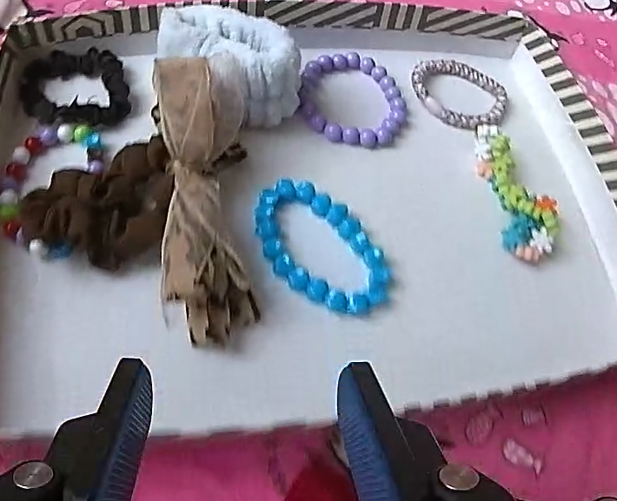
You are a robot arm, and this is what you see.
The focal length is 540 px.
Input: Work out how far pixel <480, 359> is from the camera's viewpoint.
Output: 22.9 cm
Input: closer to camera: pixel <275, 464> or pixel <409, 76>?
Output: pixel <275, 464>
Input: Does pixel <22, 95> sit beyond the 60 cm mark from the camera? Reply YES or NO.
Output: NO
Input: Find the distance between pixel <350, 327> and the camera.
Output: 22.7 cm
